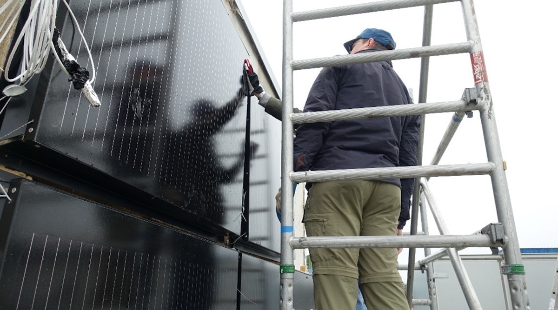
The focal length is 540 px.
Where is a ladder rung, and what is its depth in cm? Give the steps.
Pixel: (396, 241)
Endpoints: (289, 241), (501, 243)
Apparent size = sqrt((501 - 289)^2 + (243 - 241)^2) = 212 px
Actual size ≈ 66.8 cm
Distance from the camera = focal length * actual size / apparent size = 540 * 66.8 / 212 = 170.2 cm
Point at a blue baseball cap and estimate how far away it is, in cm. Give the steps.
Pixel: (374, 36)
Endpoints: (343, 44), (393, 38)
Apparent size = sqrt((393 - 343)^2 + (44 - 38)^2) = 50 px
Actual size ≈ 21.6 cm
Distance from the camera = focal length * actual size / apparent size = 540 * 21.6 / 50 = 233.3 cm
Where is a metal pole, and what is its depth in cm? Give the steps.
Pixel: (420, 147)
Endpoints: (409, 303), (429, 4)
Apparent size = sqrt((429 - 409)^2 + (303 - 4)^2) = 300 px
Actual size ≈ 127.3 cm
Distance from the camera = focal length * actual size / apparent size = 540 * 127.3 / 300 = 229.1 cm
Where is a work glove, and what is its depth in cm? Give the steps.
Pixel: (279, 201)
Endpoints: (275, 212), (295, 183)
Apparent size = sqrt((295 - 275)^2 + (212 - 183)^2) = 35 px
Actual size ≈ 15.7 cm
Distance from the camera = focal length * actual size / apparent size = 540 * 15.7 / 35 = 242.2 cm
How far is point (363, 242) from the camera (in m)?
1.701
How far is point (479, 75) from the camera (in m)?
1.824
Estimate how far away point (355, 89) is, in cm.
216.1
